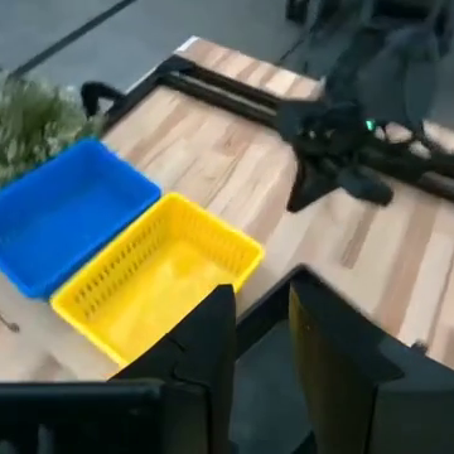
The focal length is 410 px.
the yellow basket located at (178, 254)/the blue basket located at (40, 226) closer to jaws - The yellow basket
